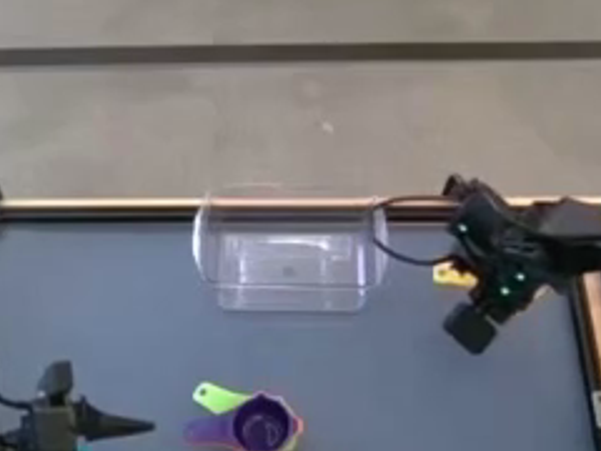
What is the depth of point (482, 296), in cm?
99.4
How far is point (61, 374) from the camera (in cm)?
78.2
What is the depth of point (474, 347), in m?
0.97
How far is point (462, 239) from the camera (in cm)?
98.2
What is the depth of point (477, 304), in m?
0.99
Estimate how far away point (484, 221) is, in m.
0.89
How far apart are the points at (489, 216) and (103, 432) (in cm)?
47.8
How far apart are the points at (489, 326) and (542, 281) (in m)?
0.11
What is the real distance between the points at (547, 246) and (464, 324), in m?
0.18
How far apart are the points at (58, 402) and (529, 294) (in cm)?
54.8
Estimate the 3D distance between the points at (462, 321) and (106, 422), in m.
0.45
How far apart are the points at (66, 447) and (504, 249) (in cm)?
50.1
